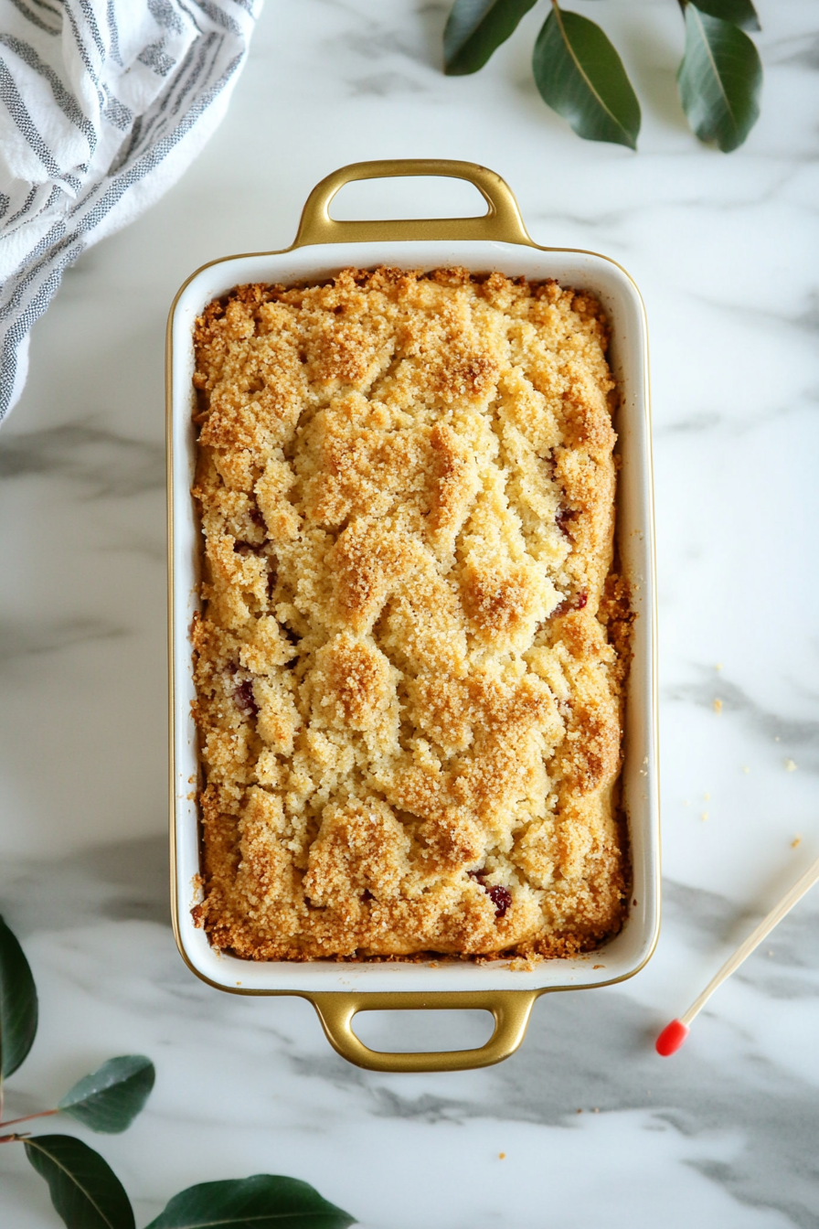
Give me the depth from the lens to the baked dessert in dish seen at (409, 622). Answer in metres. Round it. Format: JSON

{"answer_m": 0.28}

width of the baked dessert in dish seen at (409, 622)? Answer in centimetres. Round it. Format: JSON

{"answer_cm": 11}

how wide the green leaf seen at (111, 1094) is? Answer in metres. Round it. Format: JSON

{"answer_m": 0.02}

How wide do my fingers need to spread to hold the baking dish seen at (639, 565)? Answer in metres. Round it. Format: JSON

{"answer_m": 0.12}

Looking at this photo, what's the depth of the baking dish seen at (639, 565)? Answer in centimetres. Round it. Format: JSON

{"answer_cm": 28}

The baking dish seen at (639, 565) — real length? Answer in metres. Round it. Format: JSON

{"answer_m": 0.23}

